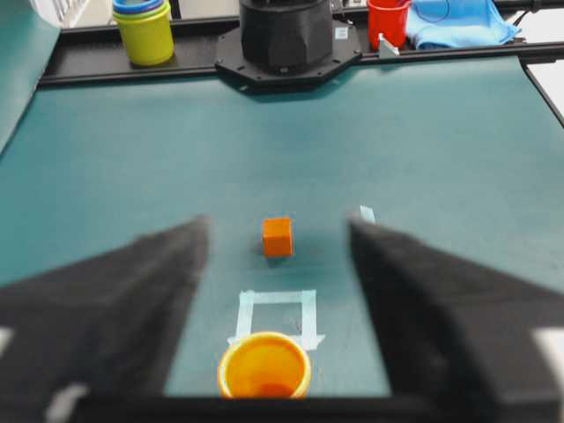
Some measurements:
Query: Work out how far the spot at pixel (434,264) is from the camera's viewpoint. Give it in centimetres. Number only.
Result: 11.3
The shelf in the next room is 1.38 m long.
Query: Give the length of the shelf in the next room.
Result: 1.38 m
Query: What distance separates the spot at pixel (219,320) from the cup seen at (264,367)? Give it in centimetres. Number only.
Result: 9.3
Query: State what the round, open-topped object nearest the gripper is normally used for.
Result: It is normally used for holding drinks or small items.
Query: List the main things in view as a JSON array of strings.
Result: ["orange block", "yellow-orange cup", "stacked cups", "red container", "blue cloth", "black robot base", "white tape", "teal table surface", "gripper"]
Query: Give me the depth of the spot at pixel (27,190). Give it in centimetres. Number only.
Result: 63.9
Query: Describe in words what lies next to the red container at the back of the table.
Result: A light blue cloth lies to the right of the red container.
